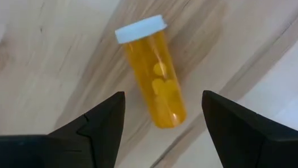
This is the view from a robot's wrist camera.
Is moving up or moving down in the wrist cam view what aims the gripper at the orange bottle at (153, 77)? up
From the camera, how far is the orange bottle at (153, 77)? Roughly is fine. approx. 10 centimeters
